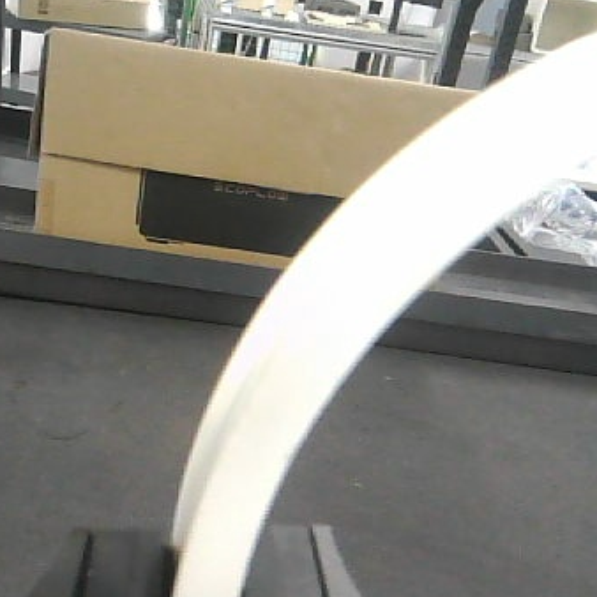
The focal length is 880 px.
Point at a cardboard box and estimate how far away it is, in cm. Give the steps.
Pixel: (235, 154)
Endpoints: (231, 258), (261, 61)
Apparent span = √((261 − 231)² + (258 − 61)²) = 199 px
True span ≈ 20.8 cm
Depth = focal length × true span / apparent span = 880 × 20.8 / 199 = 92.0 cm
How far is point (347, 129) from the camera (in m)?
0.915
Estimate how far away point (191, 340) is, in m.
0.944
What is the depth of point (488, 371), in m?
0.977
